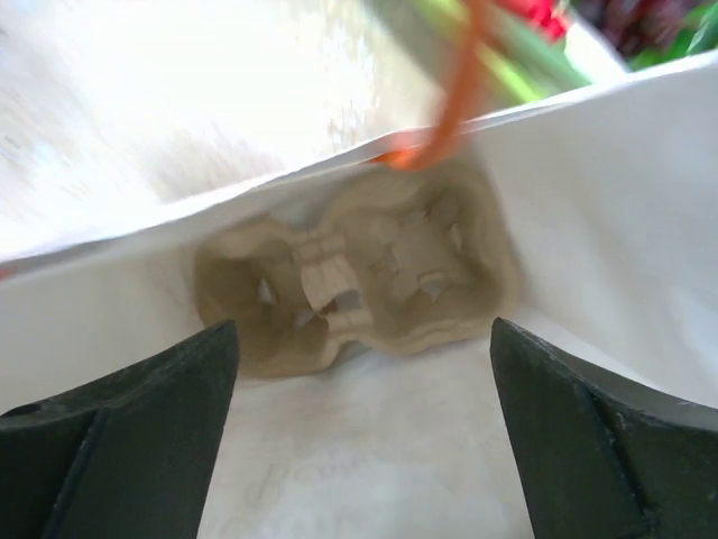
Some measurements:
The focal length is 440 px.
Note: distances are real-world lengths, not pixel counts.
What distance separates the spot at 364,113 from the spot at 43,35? 23.3 cm
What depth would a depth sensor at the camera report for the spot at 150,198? 32.6 cm
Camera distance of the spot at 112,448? 7.5 cm
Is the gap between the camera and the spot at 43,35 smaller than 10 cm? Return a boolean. false
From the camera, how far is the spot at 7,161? 31.6 cm
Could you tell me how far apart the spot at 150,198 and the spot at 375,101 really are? 18.2 cm
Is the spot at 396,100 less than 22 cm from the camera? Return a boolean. false
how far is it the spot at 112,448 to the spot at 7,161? 34.4 cm
